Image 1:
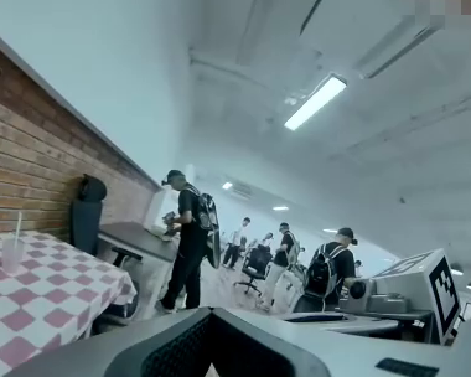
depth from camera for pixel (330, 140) Around 3.44 metres.
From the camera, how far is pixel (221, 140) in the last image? Looks like 3.54 metres.
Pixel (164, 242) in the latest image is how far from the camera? I'd say 1.97 metres.
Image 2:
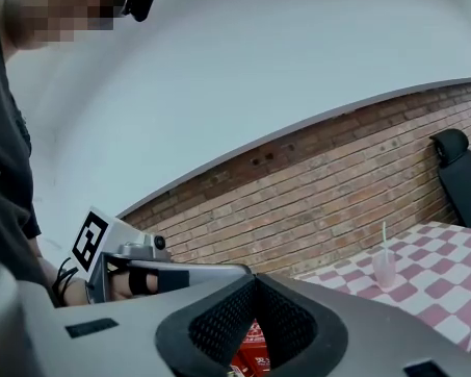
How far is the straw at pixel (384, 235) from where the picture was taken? I'd say 0.39 metres.
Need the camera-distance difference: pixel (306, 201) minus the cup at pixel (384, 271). 0.38 metres more distance.
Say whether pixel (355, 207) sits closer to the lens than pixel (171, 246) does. Yes
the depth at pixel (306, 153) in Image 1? I'd estimate 3.80 metres.
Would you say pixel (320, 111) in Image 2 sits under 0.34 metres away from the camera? No
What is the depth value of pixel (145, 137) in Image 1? 1.64 metres, roughly.
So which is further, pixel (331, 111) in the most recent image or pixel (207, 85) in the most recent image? I think pixel (207, 85) in the most recent image.
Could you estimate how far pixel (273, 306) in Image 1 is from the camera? 3.19 metres.
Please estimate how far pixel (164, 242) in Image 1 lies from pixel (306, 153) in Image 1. 3.21 metres or so.
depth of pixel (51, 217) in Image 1 Roughly 0.81 metres from the viewpoint.
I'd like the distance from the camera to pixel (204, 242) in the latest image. 0.88 metres from the camera.
